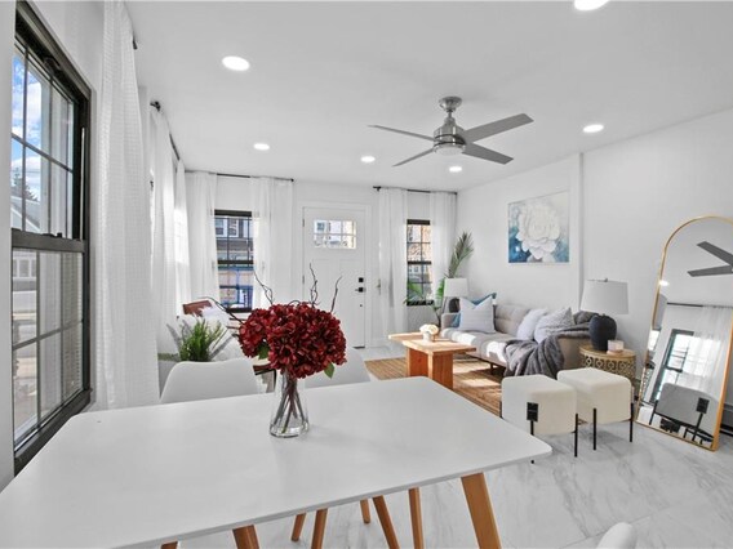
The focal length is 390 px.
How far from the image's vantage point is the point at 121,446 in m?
1.14

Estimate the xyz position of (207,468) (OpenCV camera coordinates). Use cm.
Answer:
(-40, 49, 101)

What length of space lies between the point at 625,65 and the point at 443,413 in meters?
2.48

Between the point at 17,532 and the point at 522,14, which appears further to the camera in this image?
the point at 522,14

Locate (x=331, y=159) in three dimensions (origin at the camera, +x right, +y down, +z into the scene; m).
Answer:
(-0.41, -1.36, 4.63)

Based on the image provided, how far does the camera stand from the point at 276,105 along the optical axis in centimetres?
310

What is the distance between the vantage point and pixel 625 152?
384 cm

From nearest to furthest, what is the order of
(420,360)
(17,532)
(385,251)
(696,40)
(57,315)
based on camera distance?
(17,532)
(57,315)
(696,40)
(420,360)
(385,251)

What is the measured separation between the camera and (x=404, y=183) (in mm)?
5943

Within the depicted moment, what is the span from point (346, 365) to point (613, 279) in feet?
10.9

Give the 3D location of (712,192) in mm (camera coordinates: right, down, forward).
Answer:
(2877, -680, 3153)

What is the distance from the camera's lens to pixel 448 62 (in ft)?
7.86

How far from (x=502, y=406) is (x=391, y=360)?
8.71 feet

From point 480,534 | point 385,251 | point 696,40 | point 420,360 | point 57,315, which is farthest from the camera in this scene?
point 385,251

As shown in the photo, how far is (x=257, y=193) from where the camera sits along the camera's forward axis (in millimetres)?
5601

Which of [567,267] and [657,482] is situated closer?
[657,482]

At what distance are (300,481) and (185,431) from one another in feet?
1.67

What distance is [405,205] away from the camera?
6.28 metres

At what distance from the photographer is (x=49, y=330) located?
169cm

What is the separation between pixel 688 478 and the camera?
2.27 m

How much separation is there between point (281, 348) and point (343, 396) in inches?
20.4

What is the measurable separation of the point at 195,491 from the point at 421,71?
99.6 inches

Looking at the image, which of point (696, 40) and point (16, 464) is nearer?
point (16, 464)
